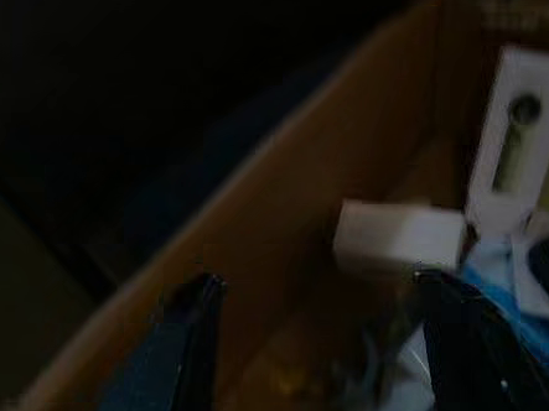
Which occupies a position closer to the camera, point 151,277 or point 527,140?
point 151,277

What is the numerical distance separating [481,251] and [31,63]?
325mm

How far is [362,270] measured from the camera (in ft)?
1.278

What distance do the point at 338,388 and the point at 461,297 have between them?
0.953ft

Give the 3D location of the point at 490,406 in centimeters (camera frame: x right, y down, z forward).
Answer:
(3.3, 3.1, 7.6)

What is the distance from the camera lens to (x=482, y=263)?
0.355 meters

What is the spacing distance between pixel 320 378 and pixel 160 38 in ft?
0.861

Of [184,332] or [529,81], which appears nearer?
[184,332]

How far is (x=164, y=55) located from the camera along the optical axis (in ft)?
1.142

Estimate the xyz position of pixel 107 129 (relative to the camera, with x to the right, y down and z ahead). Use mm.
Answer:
(-114, -52, 351)

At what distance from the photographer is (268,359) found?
0.385 metres

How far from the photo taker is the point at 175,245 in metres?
0.255

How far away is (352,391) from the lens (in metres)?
0.352

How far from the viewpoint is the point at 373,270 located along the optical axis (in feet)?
1.258

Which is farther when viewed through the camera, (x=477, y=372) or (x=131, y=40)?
(x=131, y=40)

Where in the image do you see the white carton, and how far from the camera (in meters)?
[400,238], 0.361 meters

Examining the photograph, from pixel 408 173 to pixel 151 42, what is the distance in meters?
0.242

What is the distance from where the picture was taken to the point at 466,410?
0.084 metres
